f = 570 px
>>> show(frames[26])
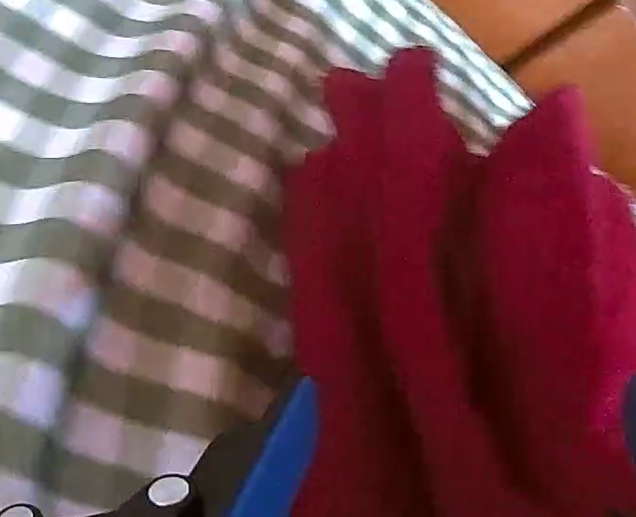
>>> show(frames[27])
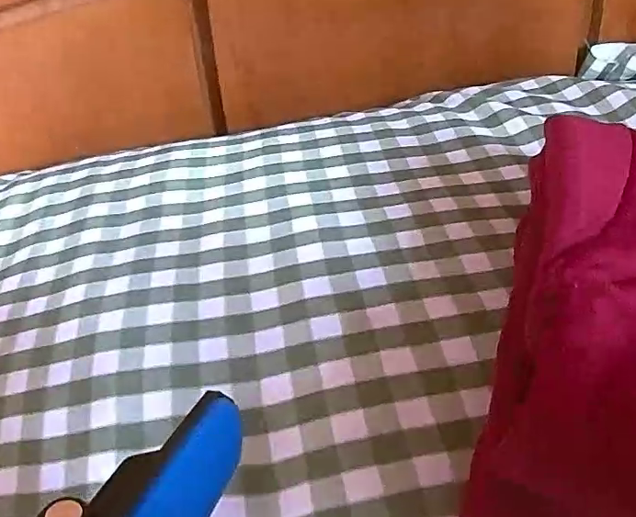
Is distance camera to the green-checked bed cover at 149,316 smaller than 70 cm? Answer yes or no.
yes
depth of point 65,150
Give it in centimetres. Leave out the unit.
49
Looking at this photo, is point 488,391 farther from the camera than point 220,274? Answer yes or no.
no
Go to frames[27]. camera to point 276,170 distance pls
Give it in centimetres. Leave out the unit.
43
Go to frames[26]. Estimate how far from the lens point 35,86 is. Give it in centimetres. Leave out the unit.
20
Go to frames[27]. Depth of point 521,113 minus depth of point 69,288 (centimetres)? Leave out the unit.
10
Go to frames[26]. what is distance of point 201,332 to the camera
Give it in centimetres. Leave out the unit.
20
